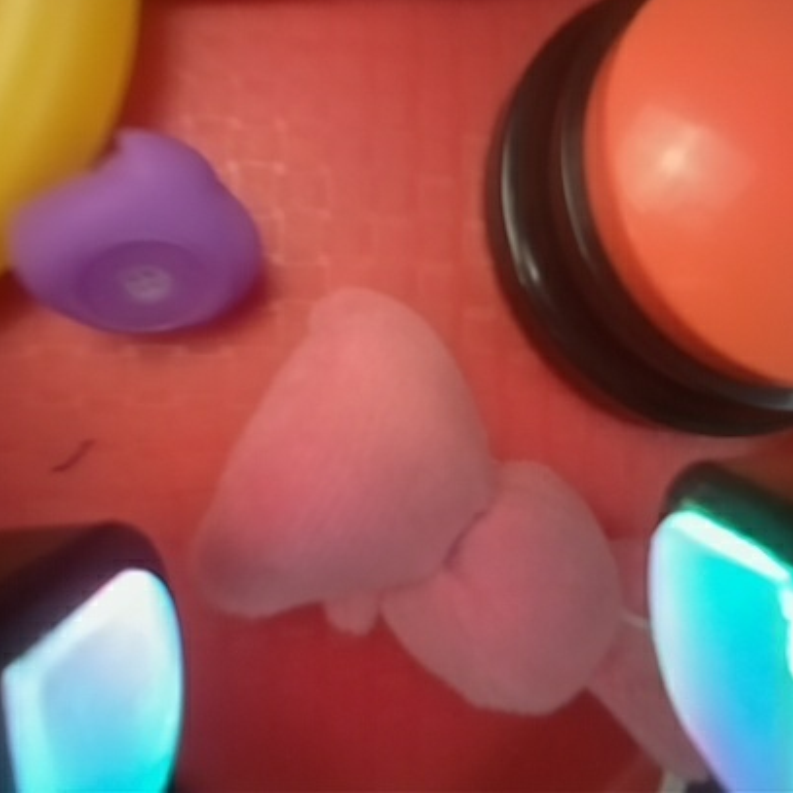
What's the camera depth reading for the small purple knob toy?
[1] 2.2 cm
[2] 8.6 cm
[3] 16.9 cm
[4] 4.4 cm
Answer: 2
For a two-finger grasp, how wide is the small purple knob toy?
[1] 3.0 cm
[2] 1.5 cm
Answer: 1
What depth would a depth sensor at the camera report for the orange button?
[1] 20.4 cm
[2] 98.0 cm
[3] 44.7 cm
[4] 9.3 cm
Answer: 4
